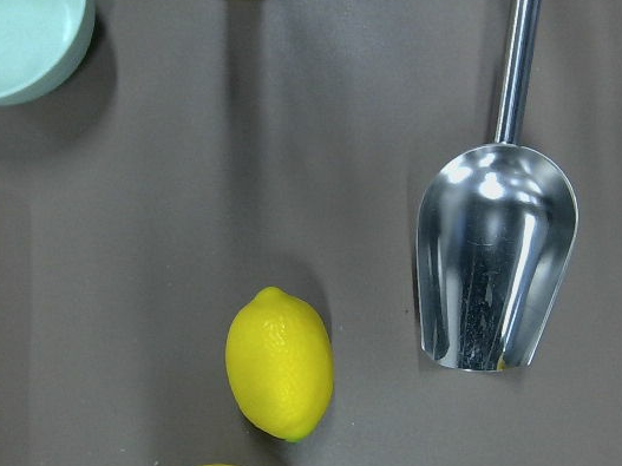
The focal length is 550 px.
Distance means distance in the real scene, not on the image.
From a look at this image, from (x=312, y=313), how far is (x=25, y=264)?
204mm

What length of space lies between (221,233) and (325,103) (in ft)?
0.378

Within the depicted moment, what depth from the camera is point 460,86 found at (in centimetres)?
37.7

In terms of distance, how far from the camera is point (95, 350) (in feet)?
1.228

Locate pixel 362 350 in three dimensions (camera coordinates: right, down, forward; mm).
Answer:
(35, 80, 365)

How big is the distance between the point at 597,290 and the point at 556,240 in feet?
0.203

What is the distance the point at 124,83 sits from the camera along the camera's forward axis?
0.389m

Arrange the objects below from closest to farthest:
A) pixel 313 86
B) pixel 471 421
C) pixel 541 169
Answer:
pixel 541 169, pixel 471 421, pixel 313 86

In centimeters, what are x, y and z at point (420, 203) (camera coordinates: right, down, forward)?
(7.5, -2.0, 37.2)

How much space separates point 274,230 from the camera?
37.5 cm

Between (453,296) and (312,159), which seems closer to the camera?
(453,296)

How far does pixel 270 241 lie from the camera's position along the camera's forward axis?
37.5 cm

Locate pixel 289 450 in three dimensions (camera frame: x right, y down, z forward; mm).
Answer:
(-14, 145, 363)

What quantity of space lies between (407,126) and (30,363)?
30.5 centimetres

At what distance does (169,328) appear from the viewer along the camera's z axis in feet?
1.224

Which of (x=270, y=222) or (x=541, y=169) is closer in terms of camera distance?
(x=541, y=169)

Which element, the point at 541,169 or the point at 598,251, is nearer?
the point at 541,169

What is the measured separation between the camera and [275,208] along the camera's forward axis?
1.235ft

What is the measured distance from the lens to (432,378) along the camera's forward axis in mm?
362

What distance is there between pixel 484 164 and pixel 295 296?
149 millimetres

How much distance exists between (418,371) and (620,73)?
24.7 centimetres

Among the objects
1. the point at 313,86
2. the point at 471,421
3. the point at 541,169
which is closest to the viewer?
the point at 541,169

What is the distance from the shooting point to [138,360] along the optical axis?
372 millimetres
